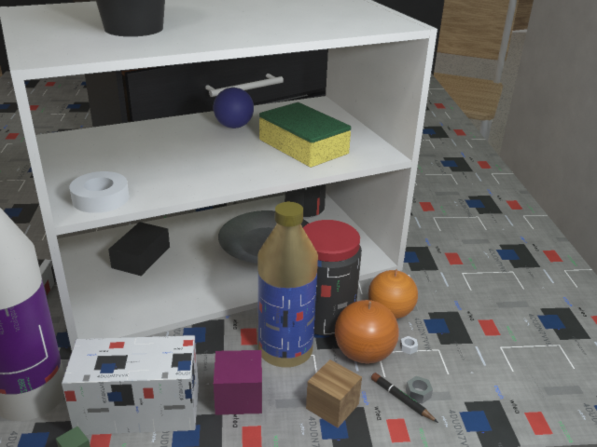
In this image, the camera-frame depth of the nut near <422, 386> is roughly 0.711 m.
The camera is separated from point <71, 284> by 0.844 m.
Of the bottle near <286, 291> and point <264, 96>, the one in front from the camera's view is the bottle near <286, 291>.
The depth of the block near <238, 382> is 0.652 m.
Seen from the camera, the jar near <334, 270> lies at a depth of 0.726 m.
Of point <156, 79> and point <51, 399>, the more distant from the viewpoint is point <156, 79>.
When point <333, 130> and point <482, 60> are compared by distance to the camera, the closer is point <333, 130>.
